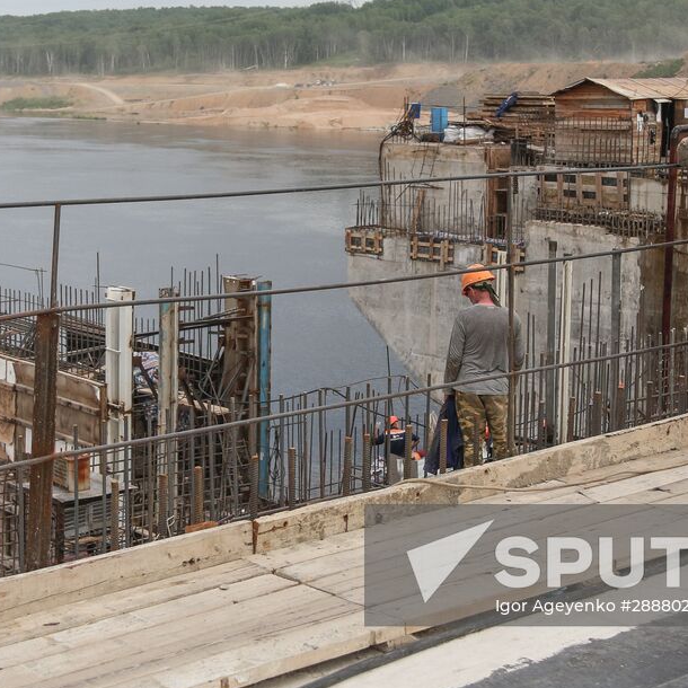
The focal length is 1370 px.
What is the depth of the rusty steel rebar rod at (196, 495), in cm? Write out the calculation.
Edges: (199, 464), (196, 525)
True size ≈ 27.3 cm
Size in the image = √((199 - 196)² + (525 - 464)²) = 61 px
Distance from the camera = focal length · true size / size in the image = 1370 · 27.3 / 61 = 613.1 cm
